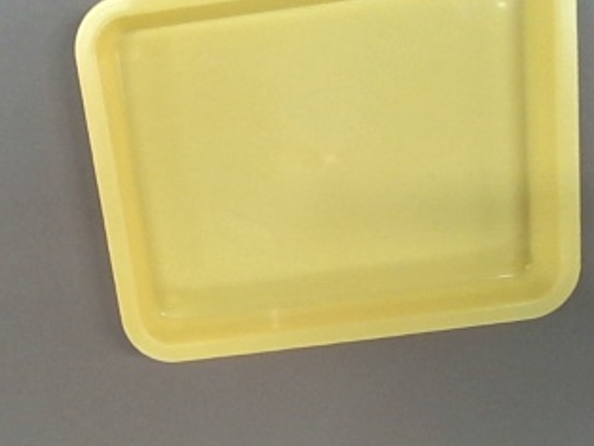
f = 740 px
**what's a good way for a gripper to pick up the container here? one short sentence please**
pinch it by the raised rim and lift it slowly so it stays level.

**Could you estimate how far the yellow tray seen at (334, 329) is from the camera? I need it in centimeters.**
55.4 centimetres.

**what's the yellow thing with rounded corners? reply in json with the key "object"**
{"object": "tray"}

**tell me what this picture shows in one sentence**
an empty yellow tray with rounded corners sits on a plain grey surface, with its top edge cut off by the frame.

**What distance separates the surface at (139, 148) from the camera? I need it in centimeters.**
52.7 centimetres.

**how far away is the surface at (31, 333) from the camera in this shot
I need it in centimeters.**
55.3 centimetres.

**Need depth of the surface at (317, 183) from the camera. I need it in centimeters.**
54.9 centimetres.

